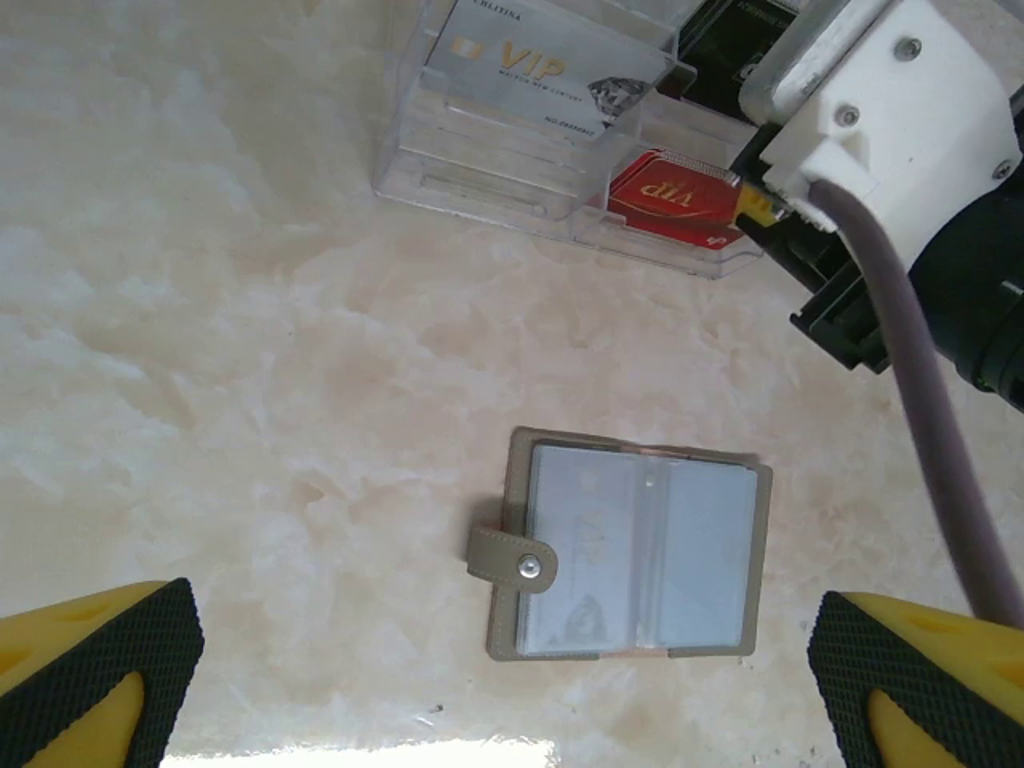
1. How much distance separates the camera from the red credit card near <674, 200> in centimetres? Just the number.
30.2
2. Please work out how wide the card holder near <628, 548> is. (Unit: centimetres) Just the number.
10.4
